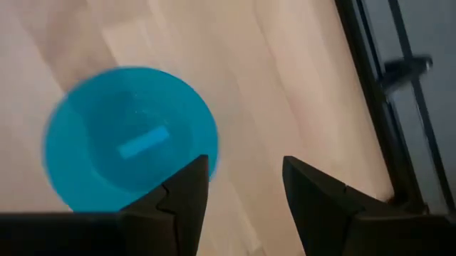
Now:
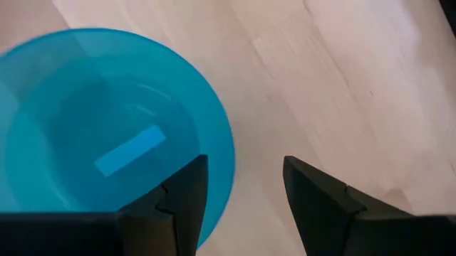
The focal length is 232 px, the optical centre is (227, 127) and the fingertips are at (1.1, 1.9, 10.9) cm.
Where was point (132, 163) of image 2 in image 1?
[144, 151]
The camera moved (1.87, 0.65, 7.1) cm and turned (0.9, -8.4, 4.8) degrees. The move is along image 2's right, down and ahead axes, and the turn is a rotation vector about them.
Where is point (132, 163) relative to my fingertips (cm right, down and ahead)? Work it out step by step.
Match in image 1: (144, 151)
Lens distortion: small
With the camera's turn undone = (144, 151) rotated by (-0.9, 8.4, -4.8) degrees = (183, 159)
Parallax in x = 183 − 132 = 51 px
Pixels from centre = 183 − 227 = -44 px
Depth = (focal length × move right − pixels from centre × move ahead) ÷ parallax = (232 × 1.87 − (-44) × 7.1) ÷ 51 = (433.84 − (-312.4)) ÷ 51 = 746.24 ÷ 51 = 14.6 cm
Right of the camera = (x − centre x) × depth ÷ focal length = (132 − 227) × 14.6 ÷ 232 = -6.0 cm
Down from the camera = (y − centre y) × depth ÷ focal length = (163 − 127) × 14.6 ÷ 232 = 2.3 cm
Offset = (right, down, depth) − fingertips = (-6.0, 2.3, 14.6) − (1.1, 1.9, 10.9) = (-7.1, 0.4, 3.7) cm
Between the fingers? no
